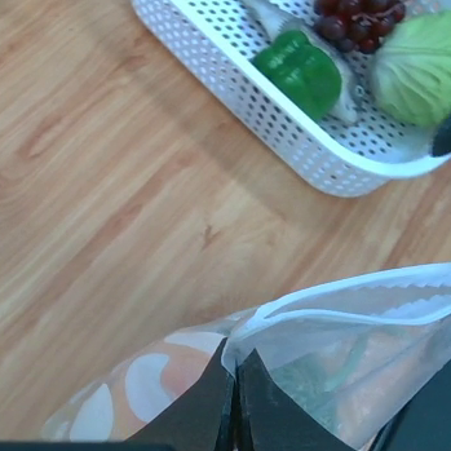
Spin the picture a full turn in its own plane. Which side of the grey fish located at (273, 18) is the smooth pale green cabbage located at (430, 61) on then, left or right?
Right.

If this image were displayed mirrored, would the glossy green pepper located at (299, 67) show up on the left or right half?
Left.

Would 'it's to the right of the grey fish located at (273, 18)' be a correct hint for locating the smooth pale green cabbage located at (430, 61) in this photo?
Yes.

